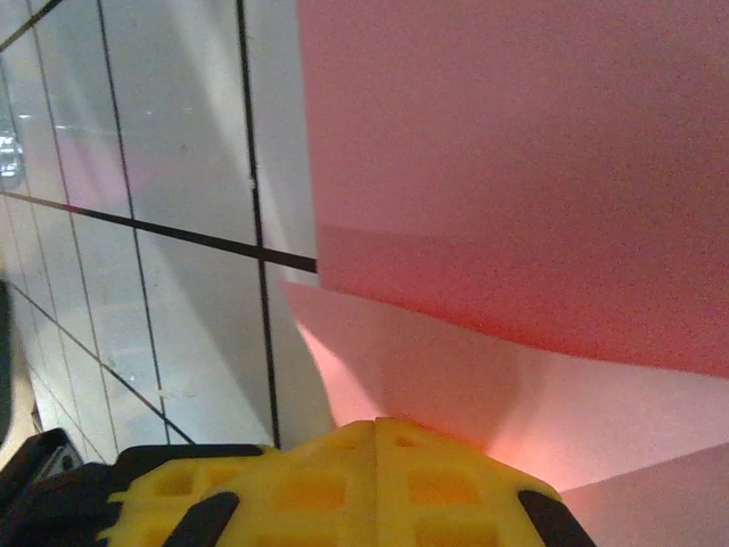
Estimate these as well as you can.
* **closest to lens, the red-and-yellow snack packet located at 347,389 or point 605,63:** No red-and-yellow snack packet in view.
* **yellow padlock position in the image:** Not in this picture.
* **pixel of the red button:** No red button in this image.
